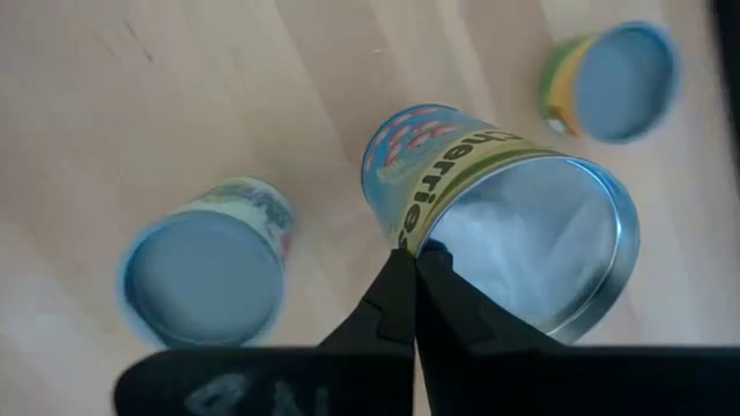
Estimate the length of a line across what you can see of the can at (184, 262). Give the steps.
Physical span: about 6.3 cm
Opposite edges: (121, 262), (283, 262)
Span in pixels = 283 - 121 = 162 px
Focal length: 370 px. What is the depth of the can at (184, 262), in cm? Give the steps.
Depth = focal length * physical span / span in pixels = 370 * 6.3 / 162 = 14.4 cm
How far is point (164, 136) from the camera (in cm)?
21.1
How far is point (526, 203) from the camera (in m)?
0.118
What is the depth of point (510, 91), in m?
0.228
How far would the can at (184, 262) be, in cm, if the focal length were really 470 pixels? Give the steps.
Depth = focal length * physical span / span in pixels = 470 * 6.3 / 162 = 18.3 cm
